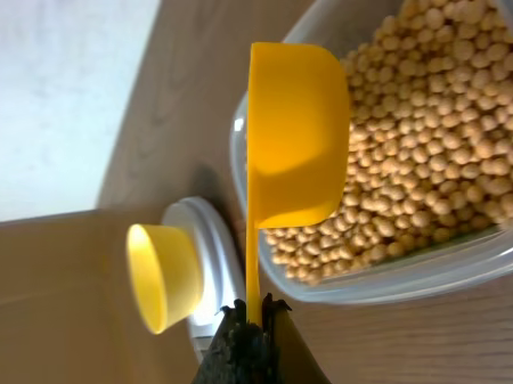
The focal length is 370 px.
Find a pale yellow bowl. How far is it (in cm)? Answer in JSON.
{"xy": [165, 275], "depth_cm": 35.1}
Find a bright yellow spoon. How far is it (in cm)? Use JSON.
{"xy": [308, 164], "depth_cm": 11.0}
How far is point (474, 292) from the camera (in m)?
0.182
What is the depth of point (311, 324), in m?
0.298
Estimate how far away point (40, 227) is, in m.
1.094
